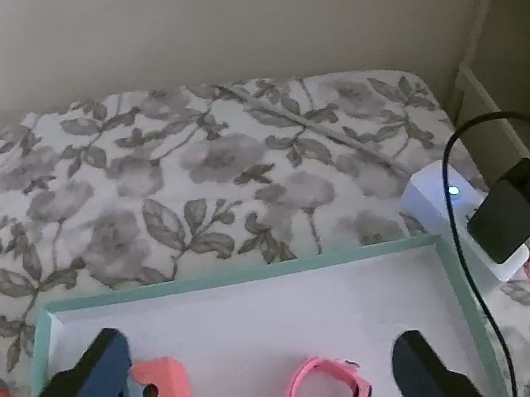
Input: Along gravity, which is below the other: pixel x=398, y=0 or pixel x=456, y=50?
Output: Pixel x=456, y=50
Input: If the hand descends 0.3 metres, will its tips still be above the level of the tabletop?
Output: No
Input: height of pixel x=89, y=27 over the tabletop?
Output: 0.076 metres
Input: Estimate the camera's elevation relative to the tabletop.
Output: 0.247 metres
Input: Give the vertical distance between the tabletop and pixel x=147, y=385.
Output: 0.020 metres
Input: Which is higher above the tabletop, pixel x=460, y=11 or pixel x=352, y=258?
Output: Pixel x=460, y=11
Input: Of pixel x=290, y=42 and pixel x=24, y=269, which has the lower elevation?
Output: Pixel x=24, y=269
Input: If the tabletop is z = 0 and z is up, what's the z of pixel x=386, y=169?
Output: 0.000 metres
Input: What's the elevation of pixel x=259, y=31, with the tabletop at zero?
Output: 0.039 metres
